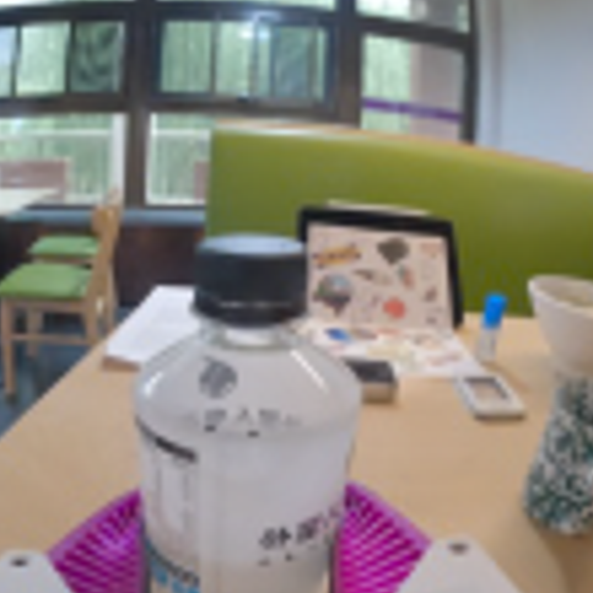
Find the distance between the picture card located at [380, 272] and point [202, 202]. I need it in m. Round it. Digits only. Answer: 2.55
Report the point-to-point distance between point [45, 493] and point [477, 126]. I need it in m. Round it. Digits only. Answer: 3.42
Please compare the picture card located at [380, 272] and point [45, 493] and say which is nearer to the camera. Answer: point [45, 493]
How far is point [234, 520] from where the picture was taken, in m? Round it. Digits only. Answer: 0.09
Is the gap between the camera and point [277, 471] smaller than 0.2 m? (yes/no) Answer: yes
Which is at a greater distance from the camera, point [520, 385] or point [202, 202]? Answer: point [202, 202]
